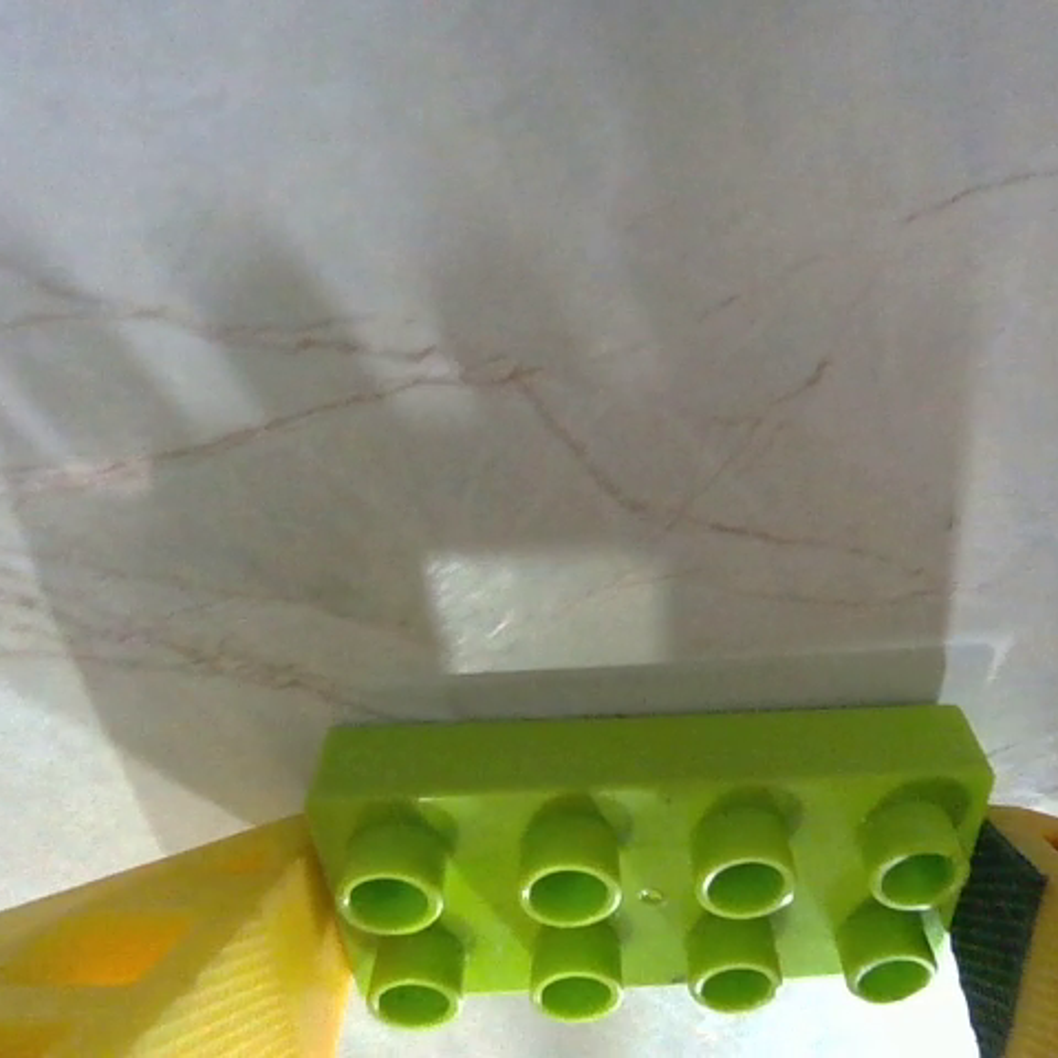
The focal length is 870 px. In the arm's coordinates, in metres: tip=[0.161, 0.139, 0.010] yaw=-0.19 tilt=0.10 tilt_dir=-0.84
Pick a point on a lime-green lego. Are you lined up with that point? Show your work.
Lime-green lego: at (651, 761)
Where the gripper would land: (655, 858)
Gap right in the image ≈ 0.000 m
Gap up in the image ≈ 0.018 m
Image right, in the arm's axes = (cos(yaw), sin(yaw)) = (cos(-0.19), sin(-0.19)) = (0.982, -0.189)
Image up, in the arm's axes = (-sin(yaw), cos(yaw)) = (0.189, 0.982)
Move = gap right * image right + gap up * image up = 0.000 * (0.982, -0.189) + 0.018 * (0.189, 0.982) = (0.003, 0.018) m
New position = tip + move = (0.161, 0.139) + (0.003, 0.018) = (0.164, 0.157) m
Distance to move = sqrt(0.003^2 + 0.018^2) = 0.018 m
Lined up (within 0.02 m)? 0.018 < 0.02, so yes
